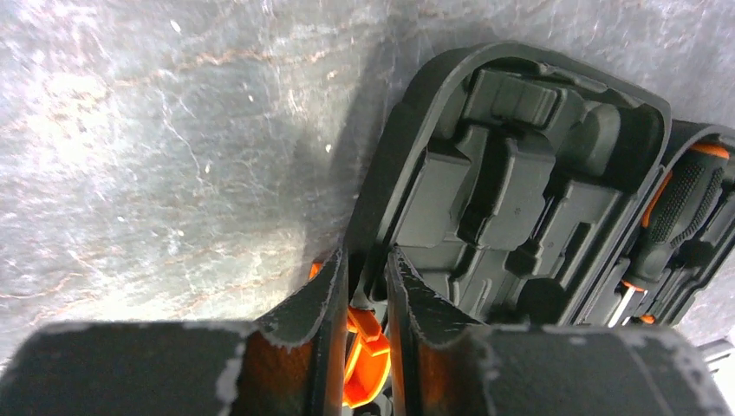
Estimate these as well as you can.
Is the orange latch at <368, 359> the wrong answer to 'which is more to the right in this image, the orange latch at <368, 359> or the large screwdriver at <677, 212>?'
yes
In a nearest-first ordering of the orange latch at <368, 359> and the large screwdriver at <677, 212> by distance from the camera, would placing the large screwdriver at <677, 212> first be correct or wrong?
wrong
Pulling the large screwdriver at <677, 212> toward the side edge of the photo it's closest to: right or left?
right
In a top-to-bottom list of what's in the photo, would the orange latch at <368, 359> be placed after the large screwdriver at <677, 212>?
yes
